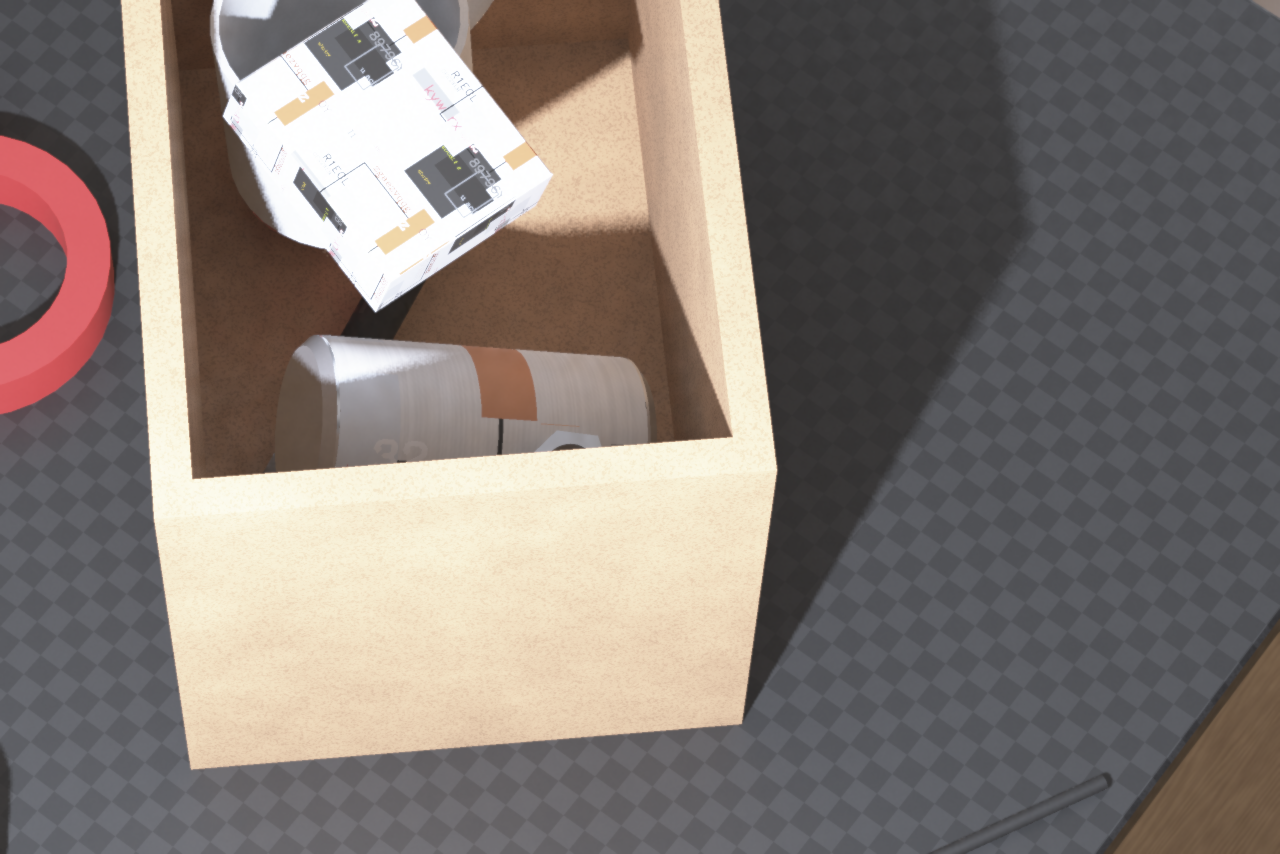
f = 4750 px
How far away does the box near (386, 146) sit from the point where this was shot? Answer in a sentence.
I'd say 1.6 meters.
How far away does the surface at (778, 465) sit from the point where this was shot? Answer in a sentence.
I'd say 1.8 meters.
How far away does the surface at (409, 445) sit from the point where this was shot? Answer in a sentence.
I'd say 1.6 meters.
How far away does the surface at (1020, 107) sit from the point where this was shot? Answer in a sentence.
I'd say 1.8 meters.
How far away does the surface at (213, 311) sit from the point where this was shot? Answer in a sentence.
I'd say 1.8 meters.
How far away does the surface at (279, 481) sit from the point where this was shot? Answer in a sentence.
I'd say 1.5 meters.
